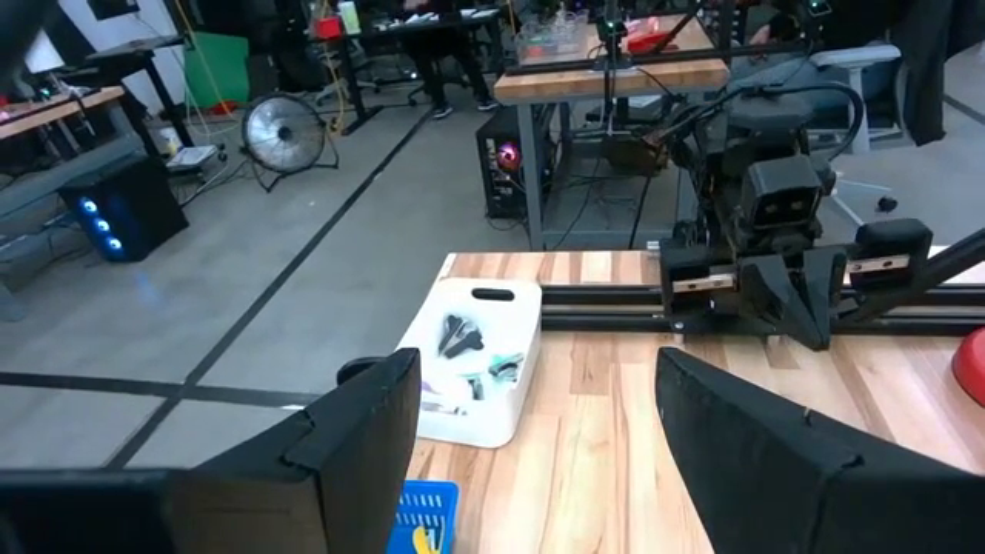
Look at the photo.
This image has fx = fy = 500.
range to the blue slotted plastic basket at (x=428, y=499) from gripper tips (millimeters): 371
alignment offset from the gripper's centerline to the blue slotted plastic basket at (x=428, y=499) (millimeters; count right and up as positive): [-69, -270]
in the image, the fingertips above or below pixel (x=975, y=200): below
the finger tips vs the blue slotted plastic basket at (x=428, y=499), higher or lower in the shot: higher
